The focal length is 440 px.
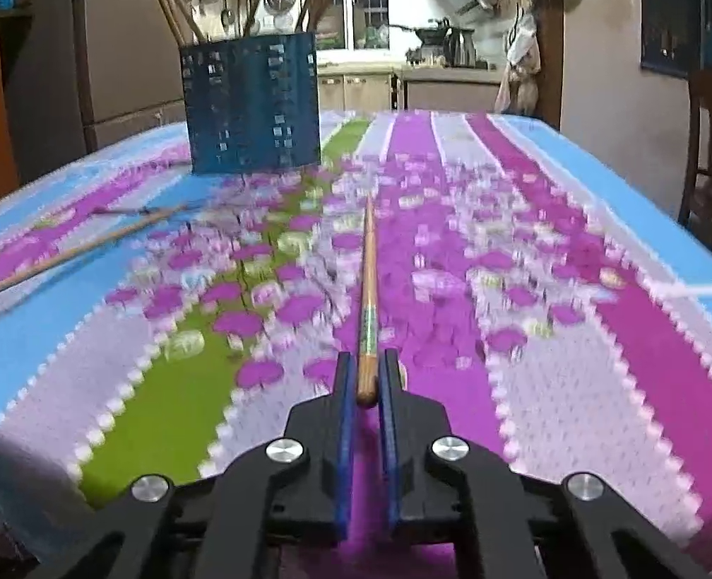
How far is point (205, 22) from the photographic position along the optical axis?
2.48 m

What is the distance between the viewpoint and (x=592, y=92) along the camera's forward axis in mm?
1324

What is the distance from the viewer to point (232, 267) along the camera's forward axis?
0.804 ft

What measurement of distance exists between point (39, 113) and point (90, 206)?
0.86 m

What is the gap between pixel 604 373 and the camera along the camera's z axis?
0.500ft

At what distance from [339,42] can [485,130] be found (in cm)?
327.1

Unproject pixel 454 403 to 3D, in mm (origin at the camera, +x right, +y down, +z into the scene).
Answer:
(35, 41, 148)

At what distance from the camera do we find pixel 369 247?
9.82 inches

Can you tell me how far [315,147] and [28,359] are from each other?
0.33 m

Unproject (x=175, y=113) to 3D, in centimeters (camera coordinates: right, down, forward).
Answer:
(-57.8, -54.9, 121.0)

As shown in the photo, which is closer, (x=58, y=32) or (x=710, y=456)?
(x=710, y=456)

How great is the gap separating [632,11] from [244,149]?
64.98 inches

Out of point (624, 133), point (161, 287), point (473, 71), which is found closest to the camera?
point (161, 287)

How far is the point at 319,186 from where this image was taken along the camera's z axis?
369 mm

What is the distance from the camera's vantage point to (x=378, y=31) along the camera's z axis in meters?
3.21

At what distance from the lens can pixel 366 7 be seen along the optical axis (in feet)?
10.23

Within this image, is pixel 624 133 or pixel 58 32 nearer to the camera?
pixel 58 32

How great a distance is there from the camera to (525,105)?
1442 mm

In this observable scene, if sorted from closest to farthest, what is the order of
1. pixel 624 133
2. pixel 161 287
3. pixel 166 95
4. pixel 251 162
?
1. pixel 161 287
2. pixel 251 162
3. pixel 166 95
4. pixel 624 133

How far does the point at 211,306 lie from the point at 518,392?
149 mm

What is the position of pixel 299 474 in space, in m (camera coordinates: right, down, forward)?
(-0.011, 0.036, 0.078)

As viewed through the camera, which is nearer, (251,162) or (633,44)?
(251,162)

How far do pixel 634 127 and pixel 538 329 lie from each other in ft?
5.58
